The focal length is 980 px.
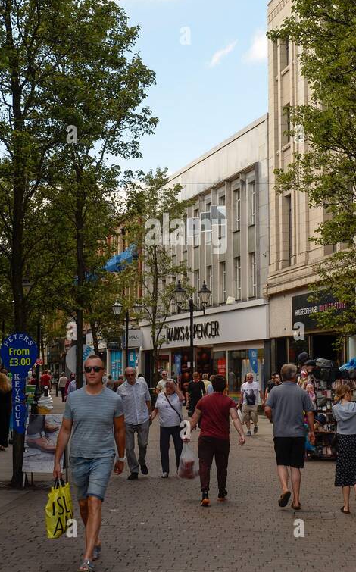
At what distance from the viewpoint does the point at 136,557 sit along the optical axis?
9410mm

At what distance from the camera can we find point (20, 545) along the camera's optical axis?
10.1 m

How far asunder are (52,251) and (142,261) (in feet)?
118

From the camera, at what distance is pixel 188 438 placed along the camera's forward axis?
1478cm

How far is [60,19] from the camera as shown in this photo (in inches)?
616

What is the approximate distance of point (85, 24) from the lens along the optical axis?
1680cm

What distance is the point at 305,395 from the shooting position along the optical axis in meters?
13.0

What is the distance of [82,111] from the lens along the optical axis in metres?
16.1

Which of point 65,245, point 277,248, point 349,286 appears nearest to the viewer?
point 349,286

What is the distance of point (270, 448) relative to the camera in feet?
82.4

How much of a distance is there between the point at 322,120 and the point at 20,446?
691 centimetres

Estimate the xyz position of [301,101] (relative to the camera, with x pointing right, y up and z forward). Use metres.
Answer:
(5.23, 7.85, 41.51)

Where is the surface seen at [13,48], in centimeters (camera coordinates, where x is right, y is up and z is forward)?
(-247, 356, 1468)

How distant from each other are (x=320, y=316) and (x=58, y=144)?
259 inches

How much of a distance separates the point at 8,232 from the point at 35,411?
3.11 m

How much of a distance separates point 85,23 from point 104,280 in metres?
27.0

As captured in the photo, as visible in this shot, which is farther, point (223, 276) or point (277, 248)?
point (223, 276)

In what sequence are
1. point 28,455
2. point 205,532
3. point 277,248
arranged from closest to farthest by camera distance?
1. point 205,532
2. point 28,455
3. point 277,248

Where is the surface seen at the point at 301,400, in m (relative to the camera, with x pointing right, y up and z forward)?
(1.62, -1.50, 12.89)

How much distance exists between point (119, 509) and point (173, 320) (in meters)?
54.8

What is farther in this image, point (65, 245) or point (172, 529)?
point (65, 245)

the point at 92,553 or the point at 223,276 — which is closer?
the point at 92,553

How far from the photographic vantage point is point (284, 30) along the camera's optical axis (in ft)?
48.4
